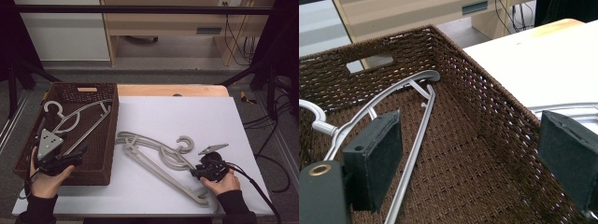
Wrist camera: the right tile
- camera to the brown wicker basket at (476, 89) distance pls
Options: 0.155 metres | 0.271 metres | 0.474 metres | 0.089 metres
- 0.271 metres
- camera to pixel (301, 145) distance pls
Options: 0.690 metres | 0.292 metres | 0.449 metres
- 0.292 metres
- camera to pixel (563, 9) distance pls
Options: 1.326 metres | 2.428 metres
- 1.326 metres
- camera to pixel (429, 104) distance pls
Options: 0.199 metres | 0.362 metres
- 0.362 metres
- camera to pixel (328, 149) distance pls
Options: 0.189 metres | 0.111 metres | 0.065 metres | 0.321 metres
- 0.321 metres
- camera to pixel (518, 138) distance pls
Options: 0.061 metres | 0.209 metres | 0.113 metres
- 0.209 metres
